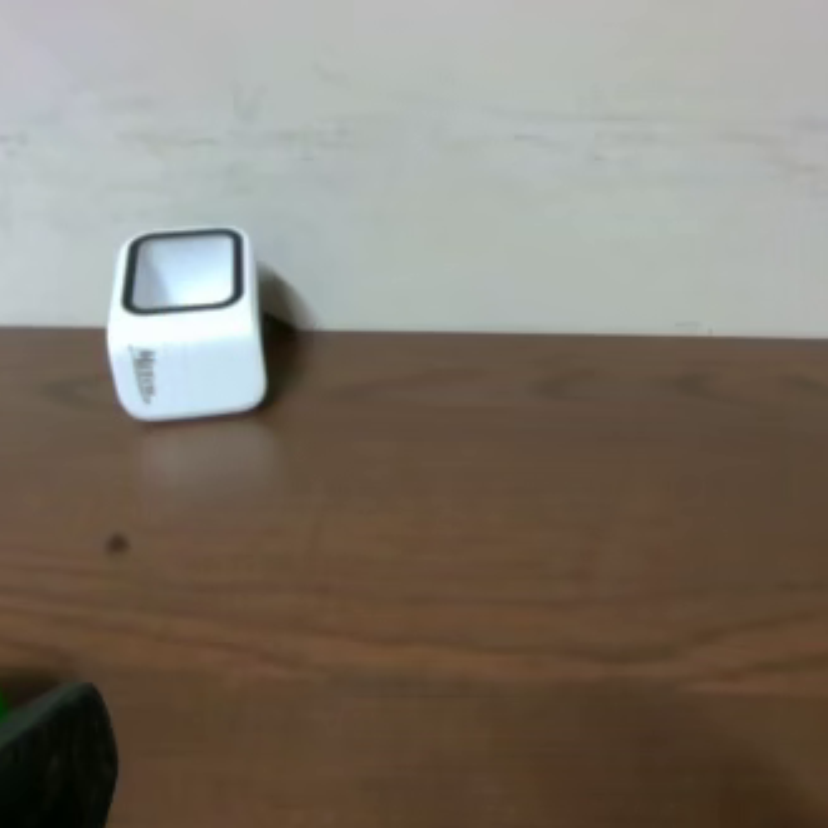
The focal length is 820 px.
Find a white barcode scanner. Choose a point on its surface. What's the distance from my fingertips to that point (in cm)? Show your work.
Where the fingertips would meet: pixel (505, 747), depth ≈ 9.5 cm
White barcode scanner: pixel (181, 317), depth ≈ 47.2 cm
Ahead = object depth - fingertip depth = 47.2 - 9.5 = 37.7 cm
Right of the fingertips ≈ -18.9 cm
Down from the fingertips ≈ -11.1 cm
Straight-line distance = √(ahead² + right² + down²) = √(37.7² + (-18.9)² + (-11.1)²) = 43.6 cm
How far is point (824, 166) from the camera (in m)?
0.52
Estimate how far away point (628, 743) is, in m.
0.29
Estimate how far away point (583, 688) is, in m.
0.31
